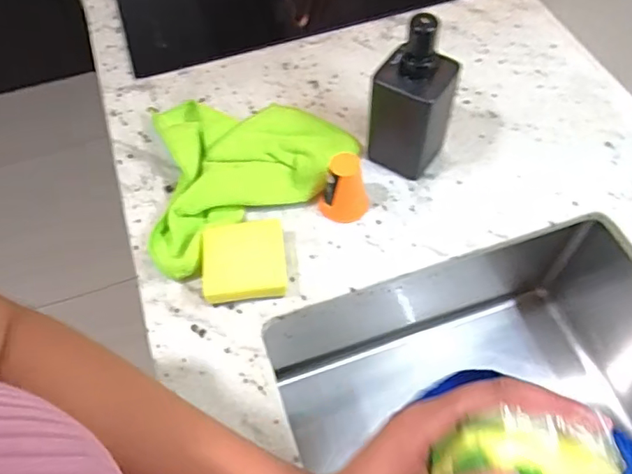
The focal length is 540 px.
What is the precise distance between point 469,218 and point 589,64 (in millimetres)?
298

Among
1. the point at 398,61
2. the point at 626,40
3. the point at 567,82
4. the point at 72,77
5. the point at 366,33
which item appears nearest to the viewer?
the point at 398,61

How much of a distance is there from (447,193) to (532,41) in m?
0.279

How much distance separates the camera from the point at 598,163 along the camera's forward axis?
0.598 m

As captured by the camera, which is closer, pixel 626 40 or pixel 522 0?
pixel 522 0

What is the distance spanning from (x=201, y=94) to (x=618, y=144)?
49.8 centimetres

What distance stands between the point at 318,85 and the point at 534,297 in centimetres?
41.0

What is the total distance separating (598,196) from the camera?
574 millimetres

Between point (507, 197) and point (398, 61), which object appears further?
point (507, 197)

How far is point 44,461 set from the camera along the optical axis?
0.637 ft

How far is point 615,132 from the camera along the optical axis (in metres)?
0.624

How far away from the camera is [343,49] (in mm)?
730

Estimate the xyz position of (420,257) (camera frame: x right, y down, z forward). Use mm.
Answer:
(104, 20, 544)

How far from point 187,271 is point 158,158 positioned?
0.574 ft

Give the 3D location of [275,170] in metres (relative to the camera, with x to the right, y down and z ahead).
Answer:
(-0.044, -0.073, 0.594)

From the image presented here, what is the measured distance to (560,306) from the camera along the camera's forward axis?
0.755 meters

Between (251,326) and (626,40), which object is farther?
(626,40)

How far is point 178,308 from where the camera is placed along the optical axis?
52.6cm

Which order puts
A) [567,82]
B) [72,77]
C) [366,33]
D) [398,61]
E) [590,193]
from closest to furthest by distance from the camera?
1. [398,61]
2. [590,193]
3. [567,82]
4. [366,33]
5. [72,77]

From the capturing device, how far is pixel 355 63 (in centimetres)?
70.5

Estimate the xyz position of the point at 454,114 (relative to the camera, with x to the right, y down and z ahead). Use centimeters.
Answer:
(16.3, -14.4, 64.1)

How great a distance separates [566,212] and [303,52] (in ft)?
1.273

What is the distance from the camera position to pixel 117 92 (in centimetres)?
70.7
